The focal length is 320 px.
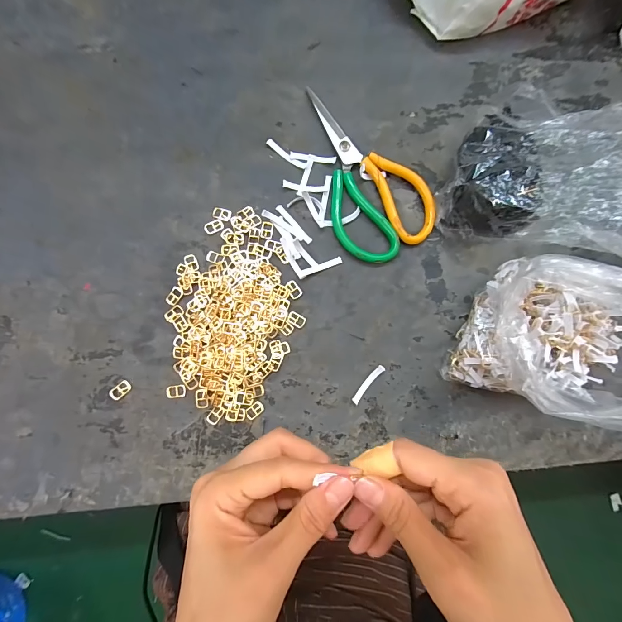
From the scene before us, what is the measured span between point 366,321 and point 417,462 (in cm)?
17.4

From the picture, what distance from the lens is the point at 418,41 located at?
13.82 inches

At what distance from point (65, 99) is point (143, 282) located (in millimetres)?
209

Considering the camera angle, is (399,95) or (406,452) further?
(399,95)

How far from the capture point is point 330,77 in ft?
1.13

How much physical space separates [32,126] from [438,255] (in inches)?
17.02

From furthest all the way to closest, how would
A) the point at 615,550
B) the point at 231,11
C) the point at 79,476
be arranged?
the point at 615,550 > the point at 231,11 > the point at 79,476

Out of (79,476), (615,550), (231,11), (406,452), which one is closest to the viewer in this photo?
(406,452)

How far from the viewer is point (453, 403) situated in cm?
32.0

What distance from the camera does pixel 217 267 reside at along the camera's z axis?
0.32m

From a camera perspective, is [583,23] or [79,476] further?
[583,23]

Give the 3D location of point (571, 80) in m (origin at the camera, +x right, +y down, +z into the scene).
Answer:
(0.282, -0.249, 0.350)

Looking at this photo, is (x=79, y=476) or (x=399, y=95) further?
(x=399, y=95)

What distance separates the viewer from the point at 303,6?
35.2 cm

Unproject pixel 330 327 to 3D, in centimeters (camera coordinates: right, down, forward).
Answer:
(1.9, 1.7, 32.5)

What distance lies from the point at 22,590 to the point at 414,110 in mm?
1466

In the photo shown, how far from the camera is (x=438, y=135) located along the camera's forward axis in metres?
0.34

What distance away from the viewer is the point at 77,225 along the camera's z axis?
32.3 centimetres

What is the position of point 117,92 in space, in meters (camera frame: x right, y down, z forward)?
(-0.199, -0.225, 0.332)

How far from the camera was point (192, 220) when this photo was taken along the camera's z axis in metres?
0.33

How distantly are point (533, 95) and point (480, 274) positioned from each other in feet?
0.55

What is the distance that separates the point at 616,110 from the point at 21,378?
58.6 cm

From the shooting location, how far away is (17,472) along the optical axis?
0.30 m
